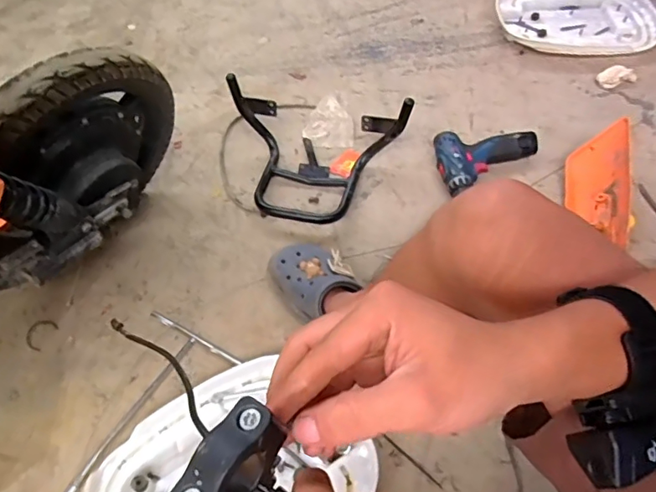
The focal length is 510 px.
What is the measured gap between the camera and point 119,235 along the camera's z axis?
0.903 metres

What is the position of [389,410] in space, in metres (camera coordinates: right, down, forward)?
(0.027, 0.072, 0.226)

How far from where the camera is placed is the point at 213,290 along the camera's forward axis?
835mm

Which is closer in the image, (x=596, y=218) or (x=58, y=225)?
(x=58, y=225)

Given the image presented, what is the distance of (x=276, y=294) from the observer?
0.815 meters

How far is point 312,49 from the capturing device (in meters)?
1.206

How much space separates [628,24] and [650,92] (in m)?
0.213

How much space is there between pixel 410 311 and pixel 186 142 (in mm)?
889

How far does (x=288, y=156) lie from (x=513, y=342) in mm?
801

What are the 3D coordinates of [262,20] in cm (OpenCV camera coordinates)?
(-16.5, -57.0, 126.3)

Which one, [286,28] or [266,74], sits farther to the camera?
[286,28]

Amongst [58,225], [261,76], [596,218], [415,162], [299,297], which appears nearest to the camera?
[58,225]

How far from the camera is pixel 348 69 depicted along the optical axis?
1.145m

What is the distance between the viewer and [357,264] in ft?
2.800

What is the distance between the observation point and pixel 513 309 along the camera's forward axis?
1.175ft

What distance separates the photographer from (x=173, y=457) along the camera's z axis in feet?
2.243

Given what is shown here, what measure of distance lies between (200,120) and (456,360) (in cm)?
94.5

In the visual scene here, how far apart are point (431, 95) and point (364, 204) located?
0.334 m

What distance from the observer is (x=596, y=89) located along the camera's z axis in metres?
1.092

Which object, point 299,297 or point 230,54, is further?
point 230,54

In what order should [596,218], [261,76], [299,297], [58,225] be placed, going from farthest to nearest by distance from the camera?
[261,76] → [596,218] → [299,297] → [58,225]

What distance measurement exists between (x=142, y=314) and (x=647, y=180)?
0.922 m

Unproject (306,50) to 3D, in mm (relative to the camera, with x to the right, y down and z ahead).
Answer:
(-53, -471, 1208)
